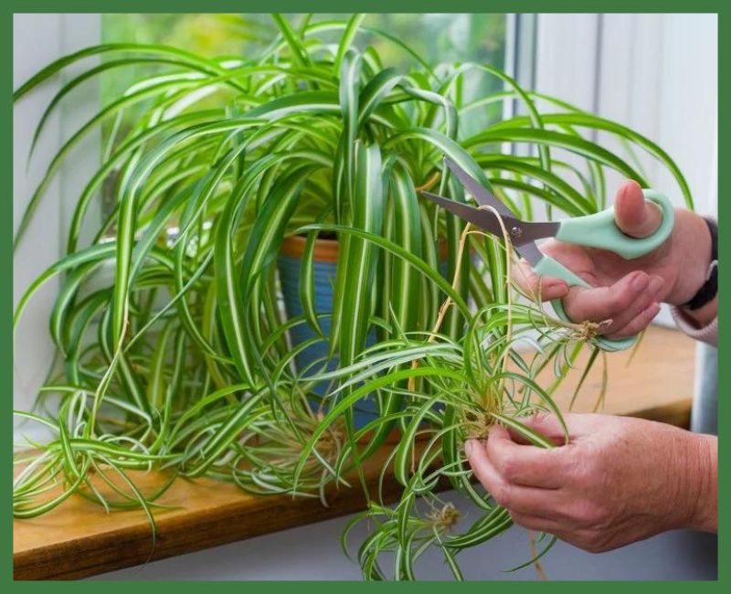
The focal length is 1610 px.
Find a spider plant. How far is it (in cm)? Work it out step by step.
Position in the image: (224, 293)
Edges: (18, 412), (662, 152)
Apparent span = sqrt((662 - 18)^2 + (412 - 152)^2) = 695 px
True span: about 58.3 cm
Depth = focal length * true span / apparent span = 1610 * 58.3 / 695 = 135.1 cm
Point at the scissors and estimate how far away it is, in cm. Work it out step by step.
Position in the image: (562, 231)
Edges: (421, 193), (650, 251)
Apparent span = sqrt((650 - 421)^2 + (251 - 193)^2) = 236 px
True span: about 17.9 cm
Depth = focal length * true span / apparent span = 1610 * 17.9 / 236 = 122.1 cm
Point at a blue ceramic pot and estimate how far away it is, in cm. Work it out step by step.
Position in the image: (321, 306)
Edges: (295, 237), (357, 427)
Apparent span = sqrt((357 - 295)^2 + (427 - 237)^2) = 200 px
True span: about 17.6 cm
Depth = focal length * true span / apparent span = 1610 * 17.6 / 200 = 141.7 cm
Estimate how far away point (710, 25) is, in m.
1.814
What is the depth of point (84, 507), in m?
1.332
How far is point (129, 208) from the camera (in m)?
1.262
